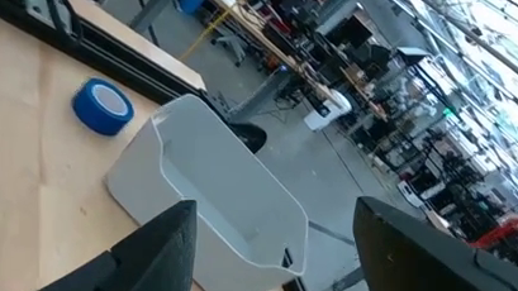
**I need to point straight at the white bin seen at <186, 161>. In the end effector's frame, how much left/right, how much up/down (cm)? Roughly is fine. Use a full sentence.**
In the gripper's frame, pointing the fingers straight at the white bin seen at <186, 161> calls for a shift of 7 centimeters to the left and 13 centimeters down.

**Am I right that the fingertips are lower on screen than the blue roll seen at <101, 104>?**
Yes.

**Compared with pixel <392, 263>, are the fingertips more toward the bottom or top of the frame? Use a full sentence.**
The fingertips are closer to the top edge than pixel <392, 263>.

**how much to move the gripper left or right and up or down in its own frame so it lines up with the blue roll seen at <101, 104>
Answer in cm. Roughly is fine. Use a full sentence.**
To line the gripper up with the blue roll seen at <101, 104> in its own frame, it should move 15 centimeters to the left and 5 centimeters down.

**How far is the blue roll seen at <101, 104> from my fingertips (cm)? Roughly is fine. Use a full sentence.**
Measured from the fingertips, the blue roll seen at <101, 104> is 34 centimeters away.

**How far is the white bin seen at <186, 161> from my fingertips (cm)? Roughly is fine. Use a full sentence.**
Measured from the fingertips, the white bin seen at <186, 161> is 38 centimeters away.

